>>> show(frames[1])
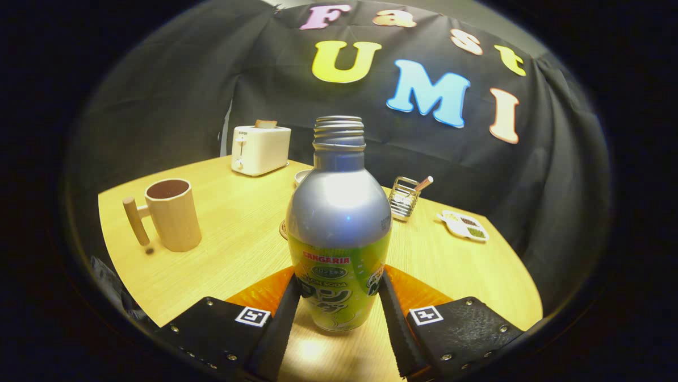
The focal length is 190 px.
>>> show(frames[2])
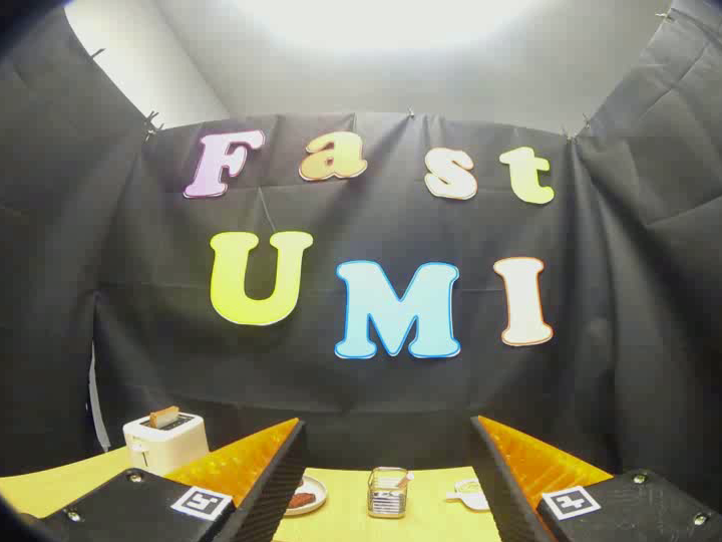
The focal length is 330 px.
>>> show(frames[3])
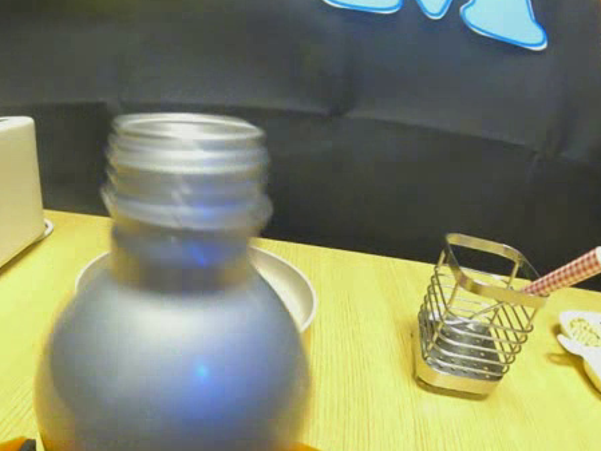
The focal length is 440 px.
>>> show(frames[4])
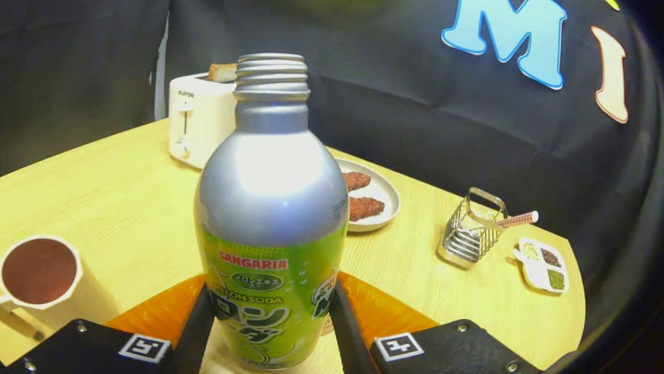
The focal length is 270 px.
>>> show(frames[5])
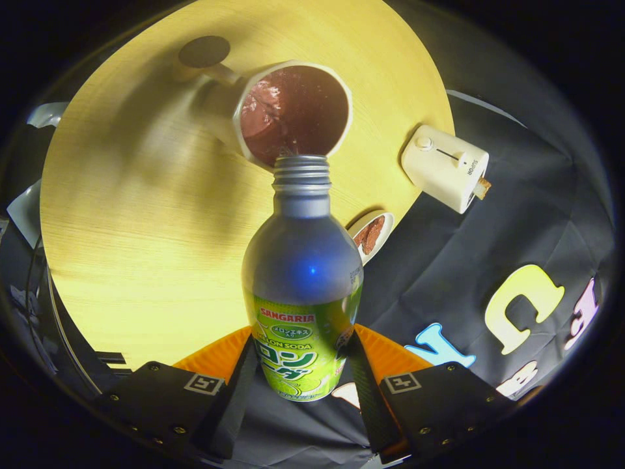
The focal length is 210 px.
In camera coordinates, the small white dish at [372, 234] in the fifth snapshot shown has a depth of 50.2 centimetres.
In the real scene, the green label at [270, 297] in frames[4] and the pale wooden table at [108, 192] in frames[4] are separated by 40.4 centimetres, point to point.
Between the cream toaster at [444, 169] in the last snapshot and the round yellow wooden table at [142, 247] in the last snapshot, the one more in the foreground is the round yellow wooden table.
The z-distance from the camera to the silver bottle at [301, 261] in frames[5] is 8.5 centimetres.
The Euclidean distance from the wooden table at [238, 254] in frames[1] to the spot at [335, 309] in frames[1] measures 20.4 centimetres.
